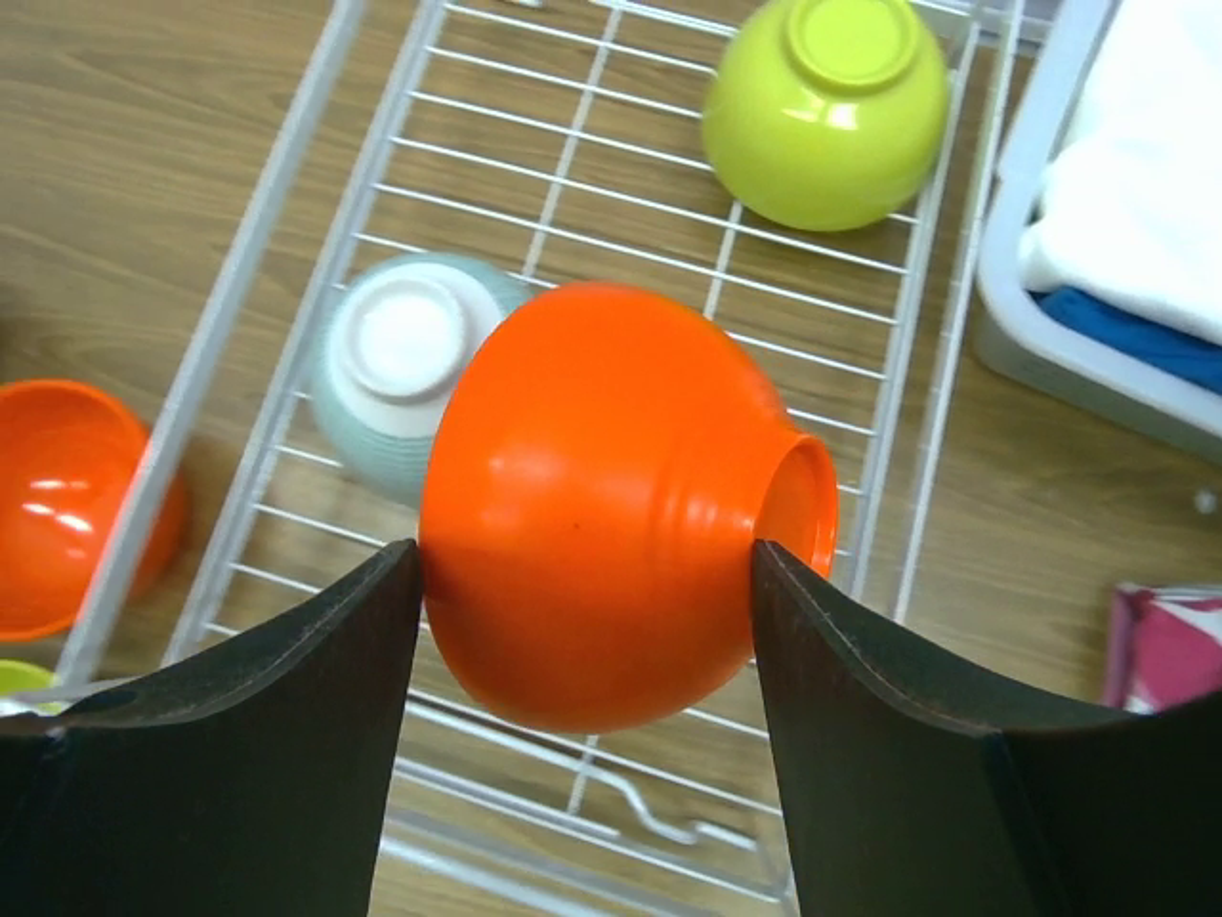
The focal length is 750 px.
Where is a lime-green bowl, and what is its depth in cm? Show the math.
Pixel: (829, 94)
Edges: (703, 115), (946, 115)
Size in pixels = 946 - 703 = 243 px
Actual size ≈ 10.3 cm
Depth = focal length × actual size / size in pixels = 750 × 10.3 / 243 = 31.8 cm
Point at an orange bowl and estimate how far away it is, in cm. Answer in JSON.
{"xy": [617, 449], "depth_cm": 14.0}
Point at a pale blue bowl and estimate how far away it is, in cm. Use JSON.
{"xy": [388, 463], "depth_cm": 28.7}
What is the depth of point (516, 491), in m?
0.138
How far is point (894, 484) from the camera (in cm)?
36.1
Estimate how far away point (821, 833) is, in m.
0.098
